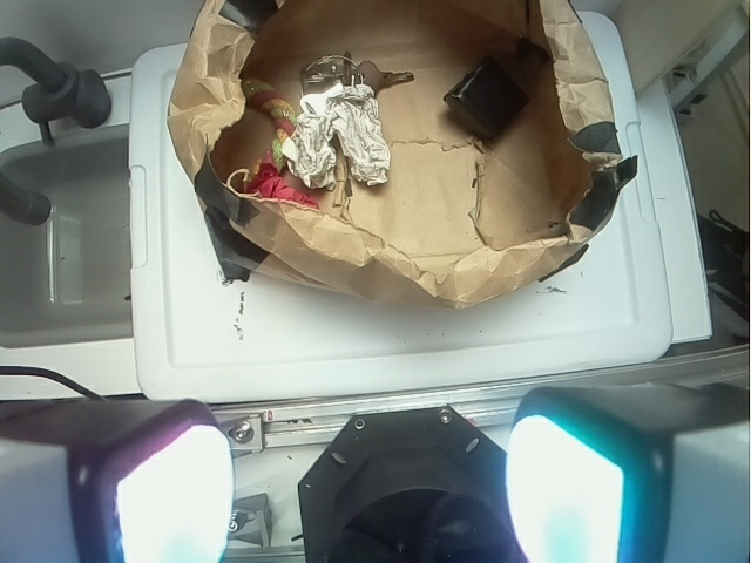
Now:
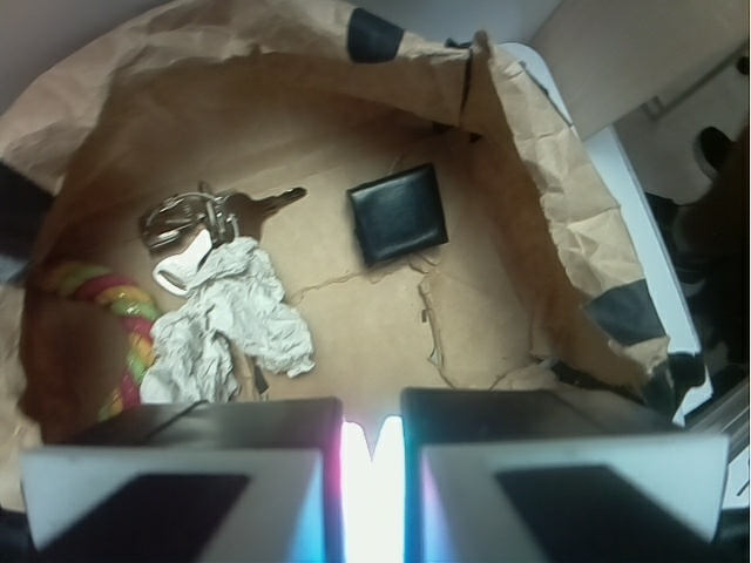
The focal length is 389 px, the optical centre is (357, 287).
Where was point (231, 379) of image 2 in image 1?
[332, 174]
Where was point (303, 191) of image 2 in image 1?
[411, 77]
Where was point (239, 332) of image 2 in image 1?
[348, 136]
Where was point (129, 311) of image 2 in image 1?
[283, 113]
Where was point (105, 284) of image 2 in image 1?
[272, 96]
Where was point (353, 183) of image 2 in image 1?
[448, 80]
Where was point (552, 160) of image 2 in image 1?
[564, 38]
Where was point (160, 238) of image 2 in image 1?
[311, 78]
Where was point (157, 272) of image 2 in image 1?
[303, 102]
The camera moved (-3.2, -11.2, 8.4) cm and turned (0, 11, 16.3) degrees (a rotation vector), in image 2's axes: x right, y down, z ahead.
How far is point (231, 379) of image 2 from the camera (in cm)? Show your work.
In image 1: (332, 174)
Lens distortion: small
Corrected for the turn = (332, 174) rotated by (0, -11, -16.3) degrees = (224, 192)
Shift in y = 192 - 379 = -187 px
Pixels from centre = 192 - 287 = -95 px
Depth = (focal length · move down - pixels from centre · move ahead) / shift = (389 · (-11.2) - (-95) · 8.4) / (-187) = (-4356.8 - (-798)) / (-187) = -3558.8 / (-187) = 19.0 cm
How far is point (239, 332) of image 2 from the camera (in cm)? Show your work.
In image 1: (348, 136)
Lens distortion: small
Corrected for the turn = (348, 136) rotated by (0, -11, -16.3) degrees = (229, 151)
Shift in y = 151 - 332 = -181 px
Pixels from centre = 151 - 287 = -136 px
Depth = (focal length · move down - pixels from centre · move ahead) / shift = (389 · (-11.2) - (-136) · 8.4) / (-181) = (-4356.8 - (-1142.4)) / (-181) = -3214.4 / (-181) = 17.8 cm
